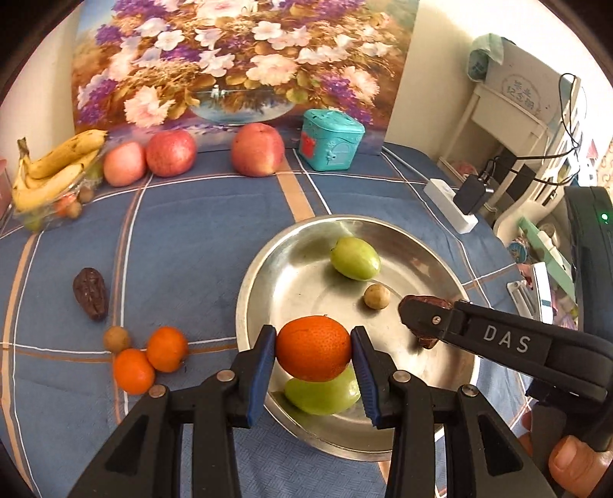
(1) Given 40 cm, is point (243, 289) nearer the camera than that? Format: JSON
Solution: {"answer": true}
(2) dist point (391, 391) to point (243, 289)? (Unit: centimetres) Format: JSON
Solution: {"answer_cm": 13.3}
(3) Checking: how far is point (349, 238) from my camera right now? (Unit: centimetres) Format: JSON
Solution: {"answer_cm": 22.5}
